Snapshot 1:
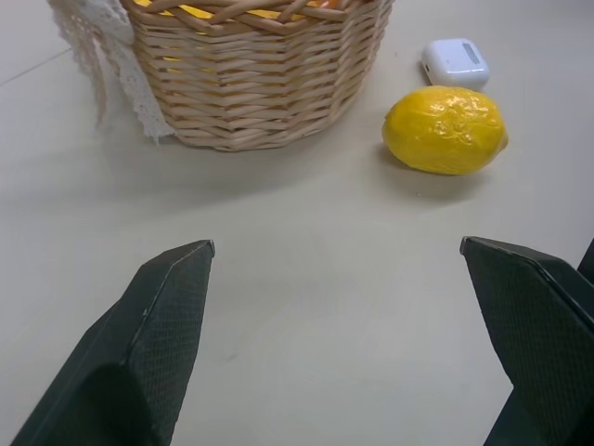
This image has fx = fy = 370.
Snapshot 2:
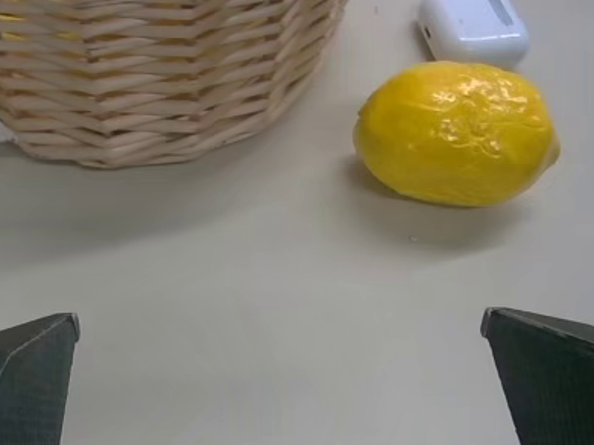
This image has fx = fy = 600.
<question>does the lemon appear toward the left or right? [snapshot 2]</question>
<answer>Right.</answer>
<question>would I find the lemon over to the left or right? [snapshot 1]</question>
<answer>Right.</answer>
